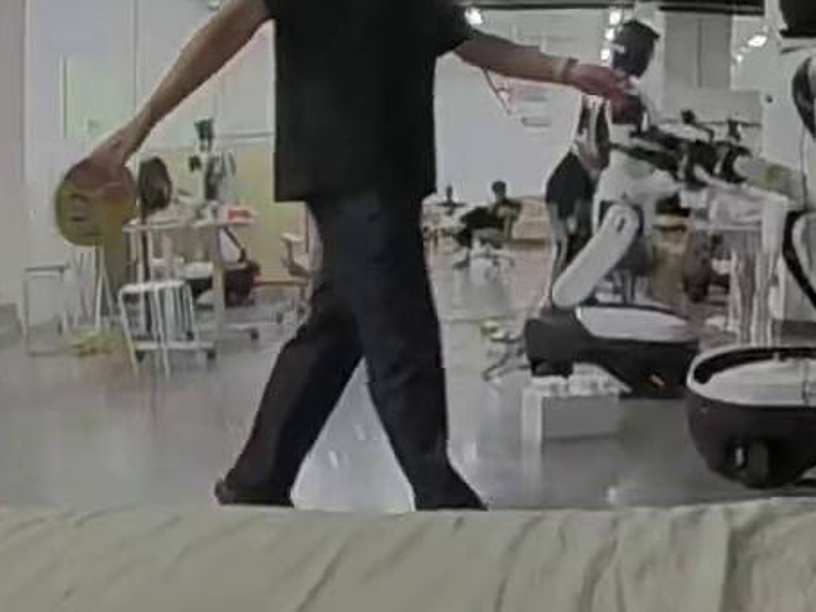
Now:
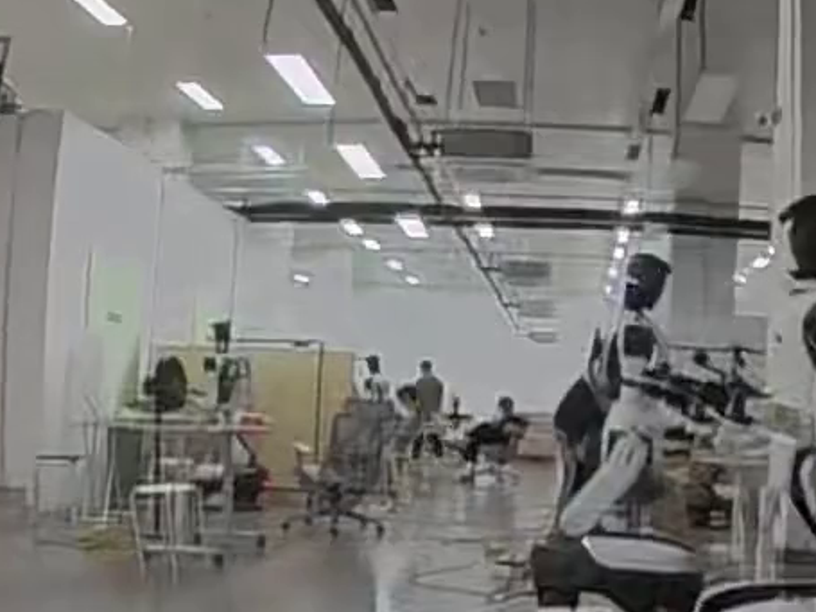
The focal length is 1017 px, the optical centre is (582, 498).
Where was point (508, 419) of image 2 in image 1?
[502, 203]
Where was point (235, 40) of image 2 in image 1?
out of view
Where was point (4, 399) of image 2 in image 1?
out of view
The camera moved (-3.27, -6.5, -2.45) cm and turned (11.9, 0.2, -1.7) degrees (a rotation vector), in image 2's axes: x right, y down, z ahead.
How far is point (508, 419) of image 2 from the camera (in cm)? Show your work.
Match in image 1: (502, 203)
Lens distortion: too large to triangulate
Depth ≈ 700.6 cm
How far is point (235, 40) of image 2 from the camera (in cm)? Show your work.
Match in image 1: out of view, so can't triangulate
Depth ≈ 727.4 cm
